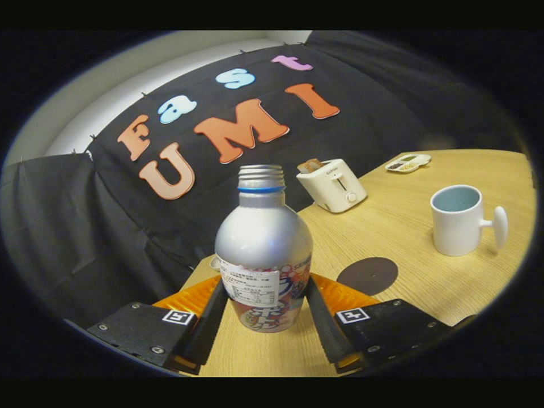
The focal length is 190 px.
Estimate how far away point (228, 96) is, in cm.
68.4
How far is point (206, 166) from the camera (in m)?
0.82
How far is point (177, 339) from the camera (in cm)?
5.0
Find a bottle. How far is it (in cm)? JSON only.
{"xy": [264, 249], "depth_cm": 9.3}
